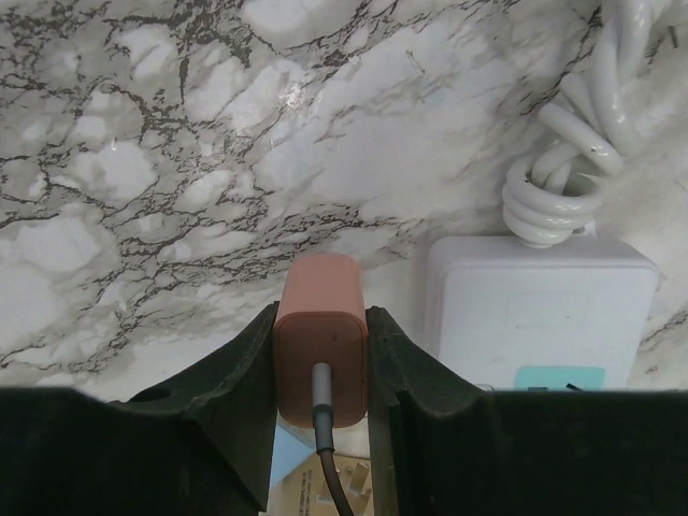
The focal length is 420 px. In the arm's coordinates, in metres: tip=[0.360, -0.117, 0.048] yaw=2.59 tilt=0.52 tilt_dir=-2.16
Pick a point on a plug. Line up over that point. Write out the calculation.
Plug: at (318, 358)
Where the gripper would land: (328, 316)
Error right in the image ≈ -0.002 m
Error up in the image ≈ 0.003 m
Image right, in the arm's axes = (cos(yaw), sin(yaw)) = (cos(2.59), sin(2.59)) = (-0.852, 0.524)
Image up, in the arm's axes = (-sin(yaw), cos(yaw)) = (-0.524, -0.852)
Move = error right · image right + error up · image up = -0.002 · (-0.852, 0.524) + 0.003 · (-0.524, -0.852) = (0.000, -0.004) m
New position = tip + move = (0.360, -0.117) + (0.000, -0.004) = (0.360, -0.121) m
Length of the move = √(0.000² + (-0.004)²) = 0.004 m
Lined up before the move (within 0.02 m)? 0.004 < 0.02, so yes
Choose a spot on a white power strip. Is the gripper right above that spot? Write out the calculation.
White power strip: at (538, 302)
Where the gripper would land: (328, 316)
Error right in the image ≈ 0.075 m
Error up in the image ≈ 0.003 m
Image right, in the arm's axes = (cos(yaw), sin(yaw)) = (cos(2.59), sin(2.59)) = (-0.852, 0.524)
Image up, in the arm's axes = (-sin(yaw), cos(yaw)) = (-0.524, -0.852)
Move = error right · image right + error up · image up = 0.075 · (-0.852, 0.524) + 0.003 · (-0.524, -0.852) = (-0.065, 0.037) m
New position = tip + move = (0.360, -0.117) + (-0.065, 0.037) = (0.295, -0.080) m
Length of the move = √((-0.065)² + 0.037²) = 0.075 m
Lined up (within 0.02 m)? 0.075 ≥ 0.02, so no
